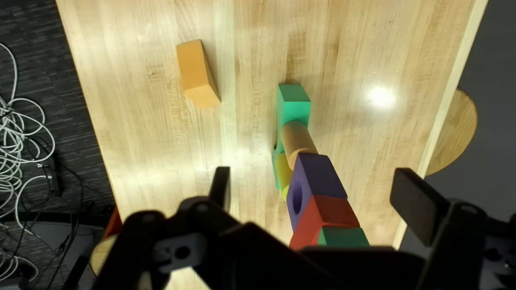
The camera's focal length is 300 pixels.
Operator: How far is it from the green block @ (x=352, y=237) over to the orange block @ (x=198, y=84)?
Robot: My estimate is 278 millimetres.
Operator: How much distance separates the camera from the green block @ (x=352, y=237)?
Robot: I'd say 247 millimetres.
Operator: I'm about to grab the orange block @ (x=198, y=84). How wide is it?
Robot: Around 42 millimetres across.
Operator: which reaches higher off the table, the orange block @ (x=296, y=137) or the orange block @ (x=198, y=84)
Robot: The orange block @ (x=296, y=137) is taller.
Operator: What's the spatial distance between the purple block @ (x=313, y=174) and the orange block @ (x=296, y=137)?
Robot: My estimate is 74 millimetres.
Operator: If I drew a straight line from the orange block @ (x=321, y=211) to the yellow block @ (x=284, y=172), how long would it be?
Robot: Approximately 145 millimetres.
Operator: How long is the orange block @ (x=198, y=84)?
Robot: Around 99 millimetres, longest side.
